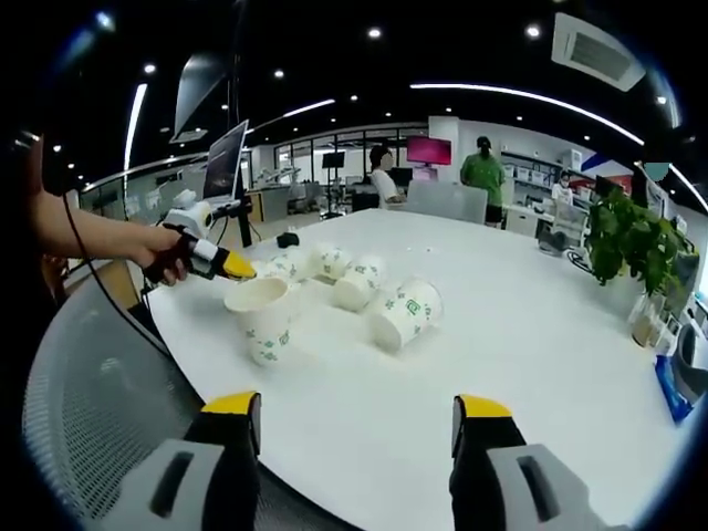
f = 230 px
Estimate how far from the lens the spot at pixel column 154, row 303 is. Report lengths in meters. 0.378 meters
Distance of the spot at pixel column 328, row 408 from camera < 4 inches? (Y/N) N
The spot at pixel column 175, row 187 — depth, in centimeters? 399.0 centimeters
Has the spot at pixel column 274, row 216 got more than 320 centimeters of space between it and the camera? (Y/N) Y
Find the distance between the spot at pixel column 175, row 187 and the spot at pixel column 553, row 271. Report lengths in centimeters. 640.9 centimeters
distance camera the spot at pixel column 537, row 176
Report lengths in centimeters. 318.2 centimeters
